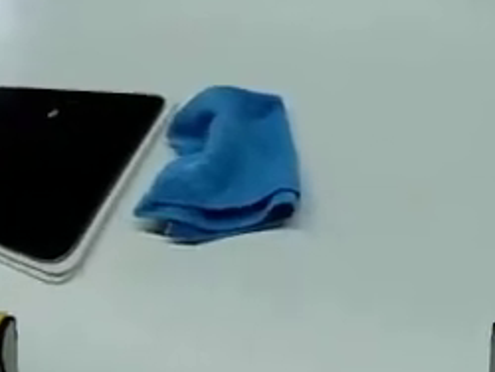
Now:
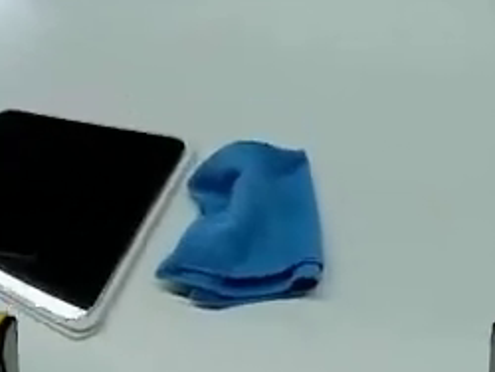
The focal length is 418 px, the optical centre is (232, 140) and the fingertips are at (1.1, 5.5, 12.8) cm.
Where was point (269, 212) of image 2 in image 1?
[245, 150]
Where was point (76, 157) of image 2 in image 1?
[59, 120]
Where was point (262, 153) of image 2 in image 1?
[237, 97]
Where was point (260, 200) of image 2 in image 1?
[235, 140]
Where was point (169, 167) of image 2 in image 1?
[149, 121]
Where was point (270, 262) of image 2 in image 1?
[246, 193]
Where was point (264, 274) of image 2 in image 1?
[241, 204]
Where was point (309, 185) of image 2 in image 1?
[285, 124]
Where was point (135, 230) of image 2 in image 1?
[114, 180]
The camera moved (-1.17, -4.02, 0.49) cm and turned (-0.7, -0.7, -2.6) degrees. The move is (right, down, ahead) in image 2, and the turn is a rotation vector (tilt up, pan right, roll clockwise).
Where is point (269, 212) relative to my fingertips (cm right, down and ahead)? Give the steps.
Match in image 1: (245, 150)
Lens distortion: small
Without the rotation = (245, 150) rotated by (0.7, 0.7, 2.6) degrees = (250, 146)
Disparity in y = 146 - 212 = -66 px
Pixels from centre = 146 - 140 = 6 px
Depth = (focal length · move down - pixels from centre · move ahead) / disparity = (418 · (-4.02) - 6 · 0.49) / (-66) = (-1680.36 - 2.94) / (-66) = -1683.3 / (-66) = 25.5 cm
Right of the camera = (x - centre x) · depth / focal length = (269 - 232) · 25.5 / 418 = 2.3 cm
Down from the camera = (y - centre y) · depth / focal length = (212 - 140) · 25.5 / 418 = 4.4 cm
From the fingertips = (right, down, depth) - fingertips = (2.3, 4.4, 25.5) - (1.1, 5.5, 12.8) = (1.2, -1.1, 12.7) cm
Between the fingers? no
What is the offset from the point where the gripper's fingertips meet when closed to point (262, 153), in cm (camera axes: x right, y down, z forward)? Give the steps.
Match in image 1: (237, 97)
Lens distortion: small
Without the rotation = (237, 97) rotated by (0.7, 0.7, 2.6) degrees = (244, 92)
Disparity in y = 92 - 153 = -61 px
Pixels from centre = 92 - 140 = -48 px
Depth = (focal length · move down - pixels from centre · move ahead) / disparity = (418 · (-4.02) - (-48) · 0.49) / (-61) = (-1680.36 - (-23.52)) / (-61) = -1656.84 / (-61) = 27.2 cm
Right of the camera = (x - centre x) · depth / focal length = (262 - 232) · 27.2 / 418 = 2.0 cm
Down from the camera = (y - centre y) · depth / focal length = (153 - 140) · 27.2 / 418 = 0.8 cm
From the fingertips = (right, down, depth) - fingertips = (2.0, 0.8, 27.2) - (1.1, 5.5, 12.8) = (0.9, -4.7, 14.4) cm
Between the fingers? no
